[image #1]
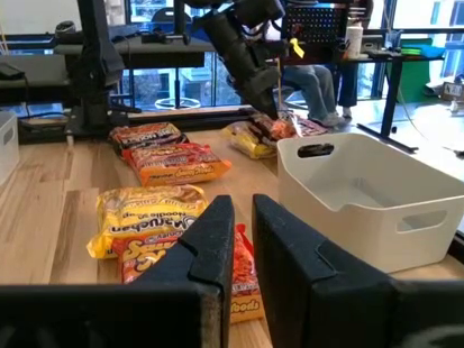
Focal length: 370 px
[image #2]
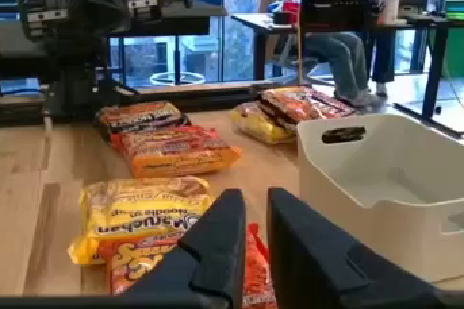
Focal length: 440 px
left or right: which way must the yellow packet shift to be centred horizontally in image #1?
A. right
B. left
A
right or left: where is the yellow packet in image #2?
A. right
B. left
B
